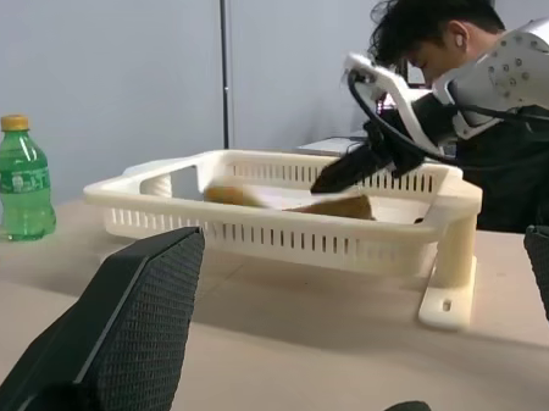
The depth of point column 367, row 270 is 36 cm.
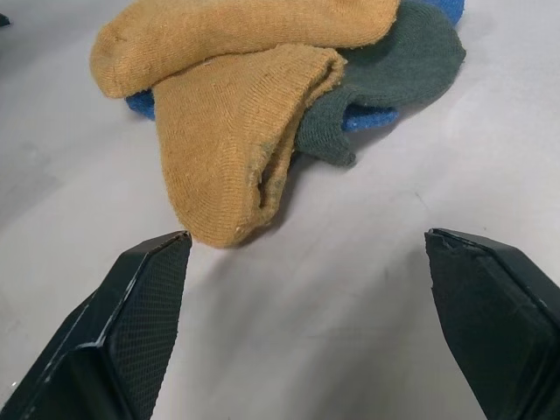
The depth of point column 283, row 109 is 12 cm.
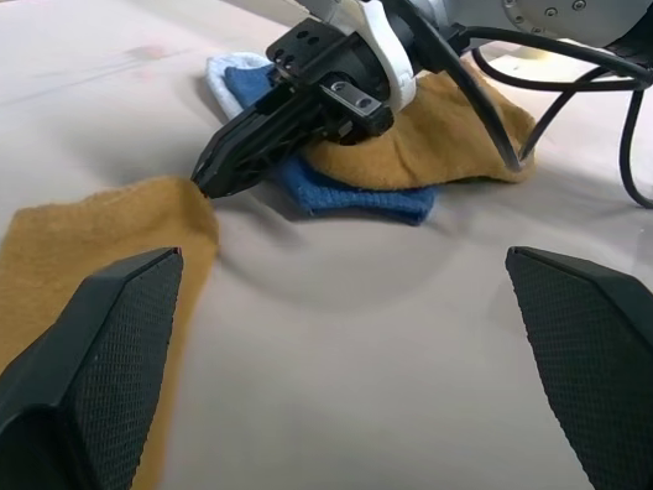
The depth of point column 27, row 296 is 18 cm.
